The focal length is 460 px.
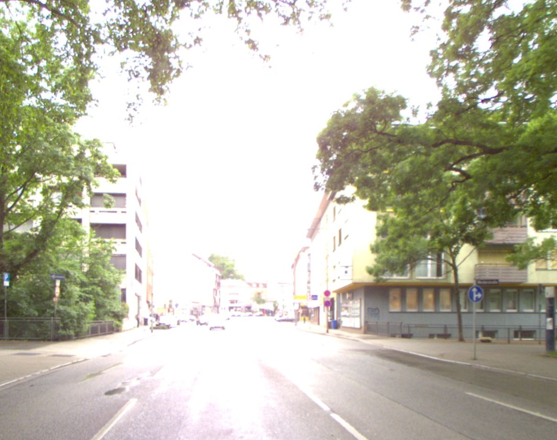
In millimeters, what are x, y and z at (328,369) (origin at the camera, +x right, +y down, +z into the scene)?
(1411, 4373, 13207)

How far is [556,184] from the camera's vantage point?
19.7 m

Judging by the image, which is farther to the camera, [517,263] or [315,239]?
[315,239]

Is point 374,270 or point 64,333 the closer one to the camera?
point 64,333

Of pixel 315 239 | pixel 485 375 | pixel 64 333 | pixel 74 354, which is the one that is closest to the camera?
pixel 485 375

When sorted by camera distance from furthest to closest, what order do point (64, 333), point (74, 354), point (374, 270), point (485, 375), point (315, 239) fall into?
point (315, 239), point (374, 270), point (64, 333), point (74, 354), point (485, 375)

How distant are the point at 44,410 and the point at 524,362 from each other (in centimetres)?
1506

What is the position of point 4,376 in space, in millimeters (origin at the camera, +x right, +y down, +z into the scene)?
(-7286, 4018, 10729)

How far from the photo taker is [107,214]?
45045 mm

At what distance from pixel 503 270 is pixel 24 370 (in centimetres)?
3331

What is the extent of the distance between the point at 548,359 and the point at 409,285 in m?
19.2

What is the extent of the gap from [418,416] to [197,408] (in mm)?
3750

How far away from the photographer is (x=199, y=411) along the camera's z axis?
7.26m

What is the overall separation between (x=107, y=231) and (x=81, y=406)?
40.4m

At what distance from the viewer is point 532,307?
1486 inches

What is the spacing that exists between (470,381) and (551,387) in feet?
5.66

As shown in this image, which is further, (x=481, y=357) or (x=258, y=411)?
(x=481, y=357)

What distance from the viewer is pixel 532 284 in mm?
36736

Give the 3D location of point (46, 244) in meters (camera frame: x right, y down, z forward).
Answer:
(-13.00, 1.24, 24.33)

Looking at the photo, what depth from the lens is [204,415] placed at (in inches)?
276

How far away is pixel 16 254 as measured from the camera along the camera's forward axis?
931 inches

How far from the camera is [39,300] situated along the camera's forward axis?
23.7m

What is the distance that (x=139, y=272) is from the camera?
5308 cm
